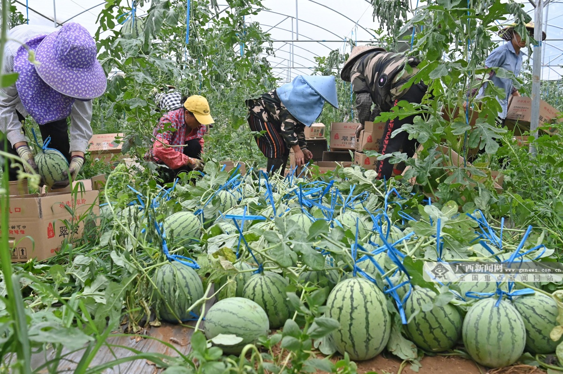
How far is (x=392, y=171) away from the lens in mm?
3461

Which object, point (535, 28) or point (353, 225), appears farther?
point (535, 28)

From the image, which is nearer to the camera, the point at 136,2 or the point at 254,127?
the point at 136,2

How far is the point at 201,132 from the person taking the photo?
15.1 ft

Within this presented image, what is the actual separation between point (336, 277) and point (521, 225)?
1.46m

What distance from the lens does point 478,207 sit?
224 cm

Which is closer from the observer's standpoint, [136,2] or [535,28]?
[136,2]

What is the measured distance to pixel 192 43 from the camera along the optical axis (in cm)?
429

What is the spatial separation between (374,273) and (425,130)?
4.04 ft

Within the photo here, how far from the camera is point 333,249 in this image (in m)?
1.38

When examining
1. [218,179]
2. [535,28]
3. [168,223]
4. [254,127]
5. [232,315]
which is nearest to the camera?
[232,315]

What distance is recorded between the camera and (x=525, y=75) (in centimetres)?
1095

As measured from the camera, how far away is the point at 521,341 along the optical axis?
1.23 m

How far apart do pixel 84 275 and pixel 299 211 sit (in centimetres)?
96

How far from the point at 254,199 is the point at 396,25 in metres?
4.17

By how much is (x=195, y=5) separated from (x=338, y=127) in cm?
330

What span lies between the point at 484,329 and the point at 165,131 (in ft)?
10.7

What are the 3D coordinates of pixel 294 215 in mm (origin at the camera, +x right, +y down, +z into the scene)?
(58, 130, 1874)

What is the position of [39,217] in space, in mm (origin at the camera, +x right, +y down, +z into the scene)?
(-1174, 147, 2014)

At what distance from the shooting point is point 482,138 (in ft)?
7.43

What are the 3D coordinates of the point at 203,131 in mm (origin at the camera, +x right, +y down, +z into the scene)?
(-896, -641, 4785)

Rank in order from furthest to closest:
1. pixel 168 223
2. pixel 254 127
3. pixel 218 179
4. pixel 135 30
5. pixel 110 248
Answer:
pixel 254 127, pixel 135 30, pixel 218 179, pixel 168 223, pixel 110 248

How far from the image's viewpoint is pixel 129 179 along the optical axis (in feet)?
10.4
